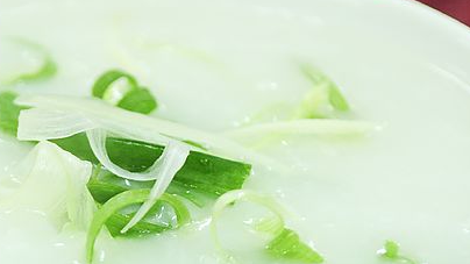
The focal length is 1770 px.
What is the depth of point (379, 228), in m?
0.27
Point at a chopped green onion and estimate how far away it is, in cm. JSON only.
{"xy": [116, 125], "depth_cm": 27.7}
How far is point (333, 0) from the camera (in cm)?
31.7
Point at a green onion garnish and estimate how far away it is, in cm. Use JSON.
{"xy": [144, 155], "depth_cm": 27.7}
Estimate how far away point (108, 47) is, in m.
0.32
